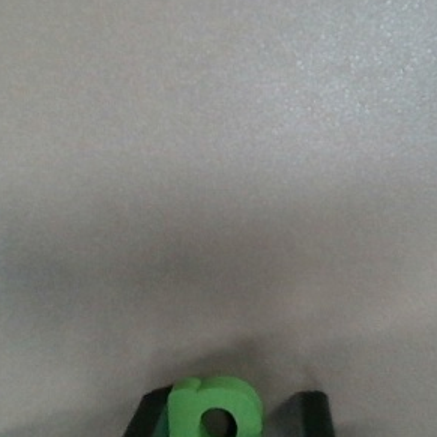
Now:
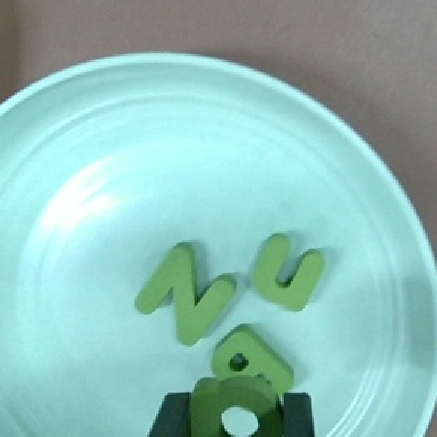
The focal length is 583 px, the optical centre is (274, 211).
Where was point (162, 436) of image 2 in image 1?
on the gripper
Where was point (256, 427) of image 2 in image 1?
moved
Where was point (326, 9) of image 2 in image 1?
out of view
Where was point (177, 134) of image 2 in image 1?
out of view
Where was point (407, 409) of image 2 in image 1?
out of view
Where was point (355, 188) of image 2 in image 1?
out of view
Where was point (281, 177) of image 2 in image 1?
out of view
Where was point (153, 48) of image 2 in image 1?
out of view
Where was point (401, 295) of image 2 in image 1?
out of view
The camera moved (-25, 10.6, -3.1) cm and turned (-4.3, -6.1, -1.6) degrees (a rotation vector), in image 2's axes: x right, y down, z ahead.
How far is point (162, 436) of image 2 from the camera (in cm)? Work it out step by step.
Match in image 1: it moves with the camera, so can't triangulate
Depth ≈ 13.5 cm
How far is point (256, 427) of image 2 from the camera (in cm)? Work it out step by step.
Match in image 1: it moved, so can't triangulate
Depth ≈ 15.7 cm
